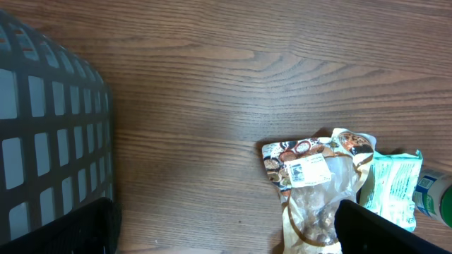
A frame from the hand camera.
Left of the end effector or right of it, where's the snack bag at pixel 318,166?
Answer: To reach the snack bag at pixel 318,166, the hand has to go right.
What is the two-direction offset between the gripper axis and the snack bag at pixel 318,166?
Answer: To center the snack bag at pixel 318,166 on the tool axis, the gripper moves 11.5 centimeters to the right and 9.8 centimeters down.
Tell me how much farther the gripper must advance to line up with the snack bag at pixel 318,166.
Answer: The snack bag at pixel 318,166 lies ahead of the gripper tips, along the gripper axis, by 16.6 centimeters.
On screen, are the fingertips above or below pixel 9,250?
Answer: In the photo, the fingertips are above pixel 9,250.
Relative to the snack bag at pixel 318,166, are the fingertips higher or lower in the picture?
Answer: In the picture, the fingertips appear lower than the snack bag at pixel 318,166.
